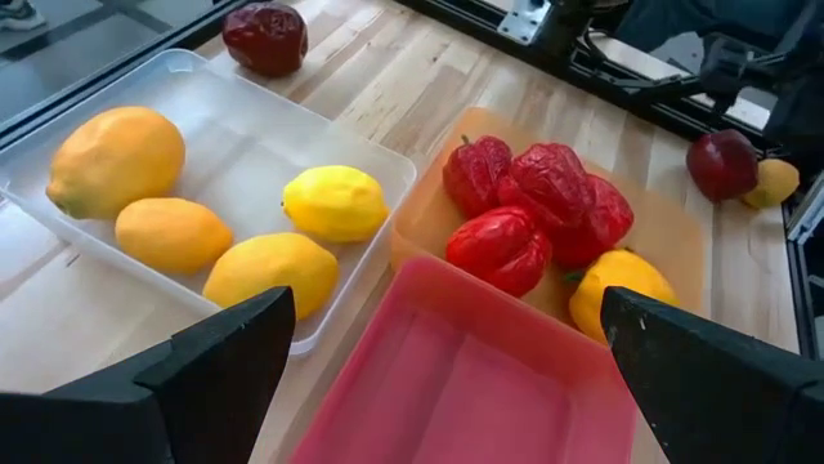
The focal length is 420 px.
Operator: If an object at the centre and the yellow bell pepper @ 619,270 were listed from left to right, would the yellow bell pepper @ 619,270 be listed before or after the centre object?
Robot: after
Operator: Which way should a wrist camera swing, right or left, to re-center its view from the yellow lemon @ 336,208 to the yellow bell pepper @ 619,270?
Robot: right
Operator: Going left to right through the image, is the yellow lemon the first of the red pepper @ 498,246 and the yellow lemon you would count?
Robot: yes
